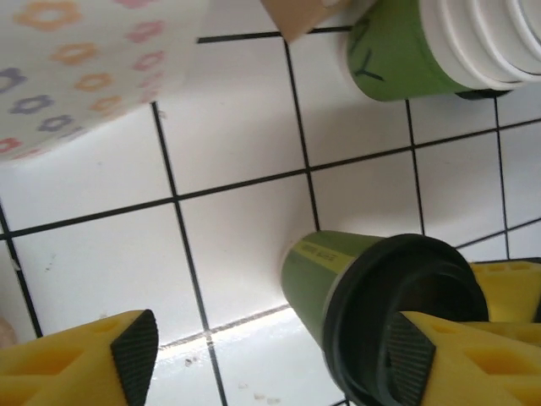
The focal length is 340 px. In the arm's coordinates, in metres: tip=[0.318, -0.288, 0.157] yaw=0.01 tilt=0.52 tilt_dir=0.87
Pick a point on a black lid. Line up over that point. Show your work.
Black lid: at (408, 271)
Spot straight below the gripper: (197, 239)
Error right in the picture ≈ 0.075 m
Error up in the picture ≈ 0.001 m
Picture right, in the arm's axes = (cos(yaw), sin(yaw)) = (cos(0.01), sin(0.01)) = (1.000, 0.010)
Picture up, in the arm's axes = (-sin(yaw), cos(yaw)) = (-0.010, 1.000)
Move = error right × picture right + error up × picture up = 0.075 × (1.000, 0.010) + 0.001 × (-0.010, 1.000) = (0.075, 0.002) m
Target = tip + move = (0.318, -0.288) + (0.075, 0.002) = (0.393, -0.286) m
Distance to move = √(0.075² + 0.002²) = 0.075 m
Lined up before the move (within 0.02 m)? 0.075 ≥ 0.02, so no
